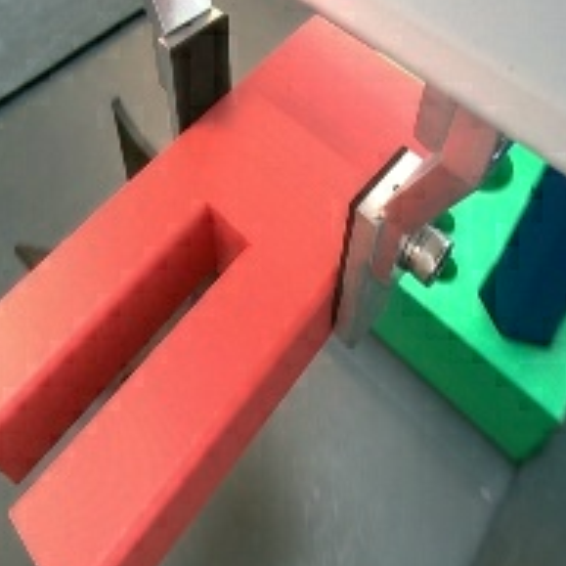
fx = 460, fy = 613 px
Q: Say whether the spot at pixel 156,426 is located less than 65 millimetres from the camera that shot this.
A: No
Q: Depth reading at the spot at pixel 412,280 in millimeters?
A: 305 millimetres
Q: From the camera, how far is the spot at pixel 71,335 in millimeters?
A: 118 millimetres
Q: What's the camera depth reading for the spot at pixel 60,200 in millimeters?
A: 387 millimetres
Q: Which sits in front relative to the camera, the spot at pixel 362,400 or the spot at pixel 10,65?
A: The spot at pixel 362,400
